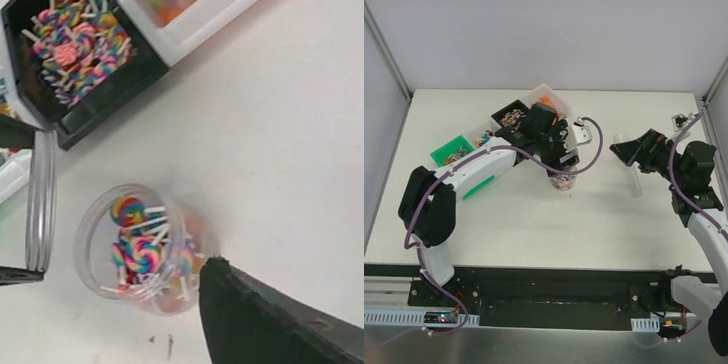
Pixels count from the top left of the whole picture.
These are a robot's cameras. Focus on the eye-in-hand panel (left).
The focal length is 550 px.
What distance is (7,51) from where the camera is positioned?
52.1cm

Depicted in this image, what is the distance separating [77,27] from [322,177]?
0.961ft

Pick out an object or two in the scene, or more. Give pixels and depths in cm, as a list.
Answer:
- lid (41,202): 28.3 cm
- candies (138,245): 38.1 cm
- black bin (79,38): 54.3 cm

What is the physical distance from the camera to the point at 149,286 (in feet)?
1.140

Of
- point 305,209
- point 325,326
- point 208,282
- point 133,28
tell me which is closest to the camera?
point 325,326

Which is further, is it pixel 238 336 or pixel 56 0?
pixel 56 0

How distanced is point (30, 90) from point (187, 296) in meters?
0.239

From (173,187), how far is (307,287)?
0.133 meters

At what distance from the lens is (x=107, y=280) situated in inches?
14.97

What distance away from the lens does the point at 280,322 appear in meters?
0.105

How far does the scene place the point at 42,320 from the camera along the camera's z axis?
0.463 m

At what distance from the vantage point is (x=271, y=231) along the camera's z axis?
1.274 ft

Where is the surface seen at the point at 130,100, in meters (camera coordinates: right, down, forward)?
(-0.049, -0.075, 0.511)

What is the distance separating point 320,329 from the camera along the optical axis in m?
0.103

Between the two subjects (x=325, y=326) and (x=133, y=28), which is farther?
(x=133, y=28)

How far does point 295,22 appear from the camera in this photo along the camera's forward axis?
0.448m

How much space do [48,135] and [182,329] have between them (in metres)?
0.173

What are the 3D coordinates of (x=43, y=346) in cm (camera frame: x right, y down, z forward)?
(-11.7, 14.1, 44.9)
